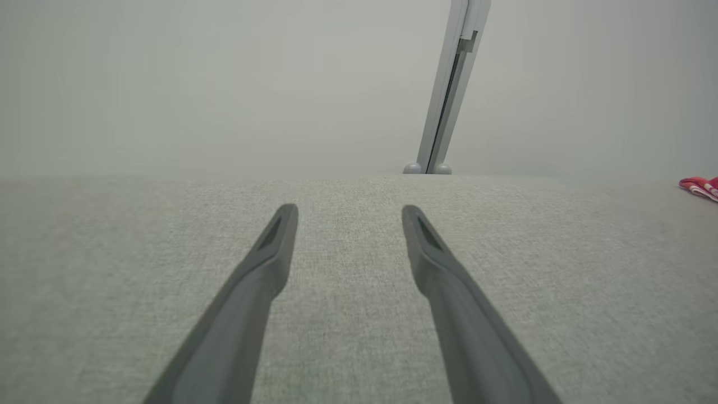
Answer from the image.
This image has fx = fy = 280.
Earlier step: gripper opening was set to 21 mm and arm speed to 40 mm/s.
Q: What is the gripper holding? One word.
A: Nothing
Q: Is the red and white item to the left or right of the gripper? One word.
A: Right
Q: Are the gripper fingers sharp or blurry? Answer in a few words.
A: Slightly blurry
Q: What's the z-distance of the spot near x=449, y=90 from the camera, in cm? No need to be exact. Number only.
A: 53
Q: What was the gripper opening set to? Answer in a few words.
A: 21 mm
